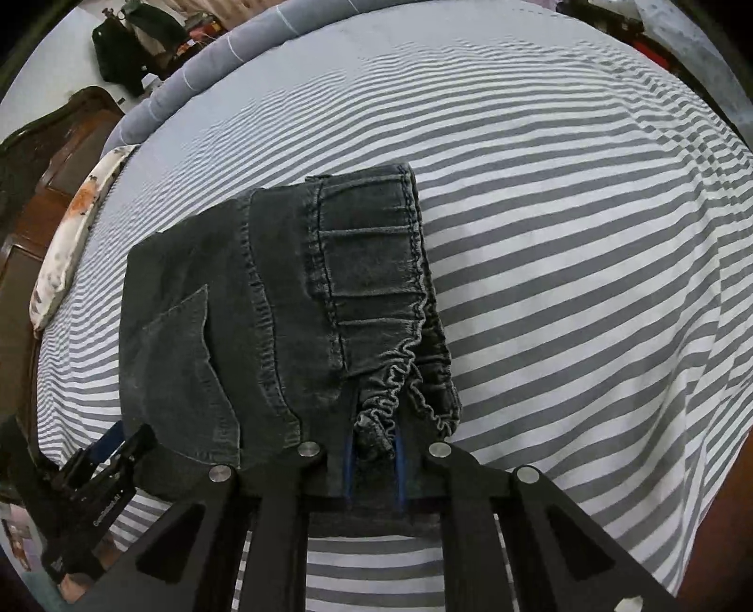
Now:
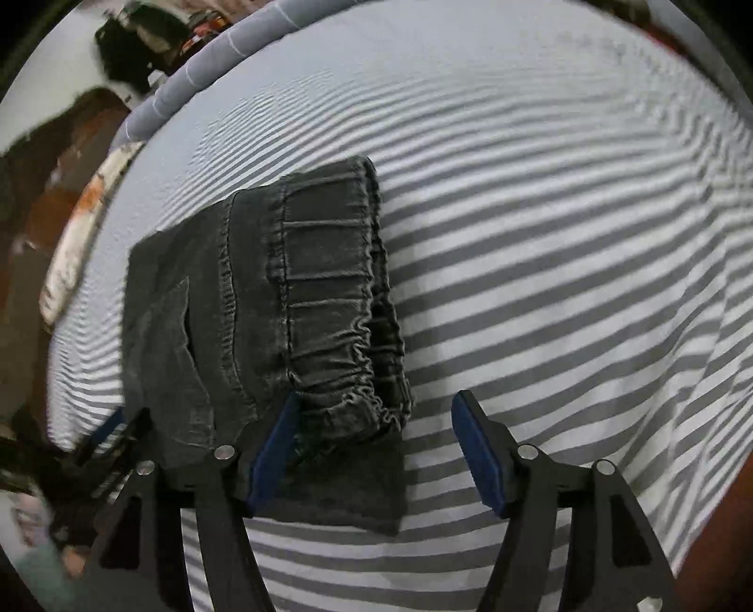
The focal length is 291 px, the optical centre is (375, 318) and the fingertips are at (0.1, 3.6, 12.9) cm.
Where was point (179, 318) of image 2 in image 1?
[198, 329]
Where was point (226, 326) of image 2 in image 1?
[264, 340]
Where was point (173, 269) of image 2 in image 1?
[183, 275]
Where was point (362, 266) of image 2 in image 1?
[416, 282]
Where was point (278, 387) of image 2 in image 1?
[334, 403]
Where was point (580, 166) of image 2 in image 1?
[593, 181]
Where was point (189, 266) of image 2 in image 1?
[204, 272]
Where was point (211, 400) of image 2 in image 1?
[238, 417]
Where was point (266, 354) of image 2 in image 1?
[314, 370]
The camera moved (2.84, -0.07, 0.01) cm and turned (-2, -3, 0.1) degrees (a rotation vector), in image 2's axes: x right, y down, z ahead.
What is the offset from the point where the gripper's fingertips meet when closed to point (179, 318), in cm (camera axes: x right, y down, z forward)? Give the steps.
Match in image 1: (198, 329)
Lens distortion: too large to triangulate
Depth ≈ 16.6 cm
Right of the camera ≈ -13.4 cm
Down from the camera ≈ 0.0 cm
From the fingertips = (right, down, depth) − fingertips = (-13.4, 0.0, 16.6) − (0.1, 3.6, 12.9) = (-13.5, -3.6, 3.7) cm
Would closing now pinch that exact spot? no
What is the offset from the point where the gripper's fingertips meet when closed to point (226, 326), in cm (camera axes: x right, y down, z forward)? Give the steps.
Match in image 1: (264, 340)
Lens distortion: too large to triangulate
Depth ≈ 14.4 cm
Right of the camera ≈ -8.2 cm
Down from the camera ≈ 0.4 cm
From the fingertips = (right, down, depth) − fingertips = (-8.2, 0.4, 14.4) − (0.1, 3.6, 12.9) = (-8.3, -3.2, 1.5) cm
Would closing now pinch that exact spot? no
